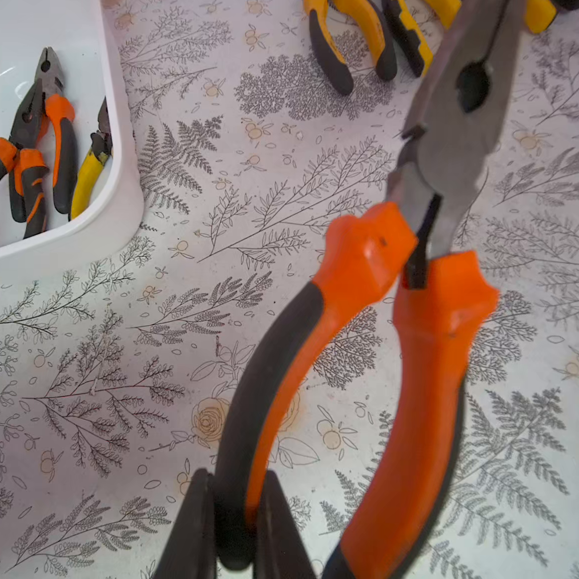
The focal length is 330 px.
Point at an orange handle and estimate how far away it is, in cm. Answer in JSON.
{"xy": [275, 364], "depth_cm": 7.0}
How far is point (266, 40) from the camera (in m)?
0.28
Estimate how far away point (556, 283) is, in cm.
20.6
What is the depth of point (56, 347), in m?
0.24
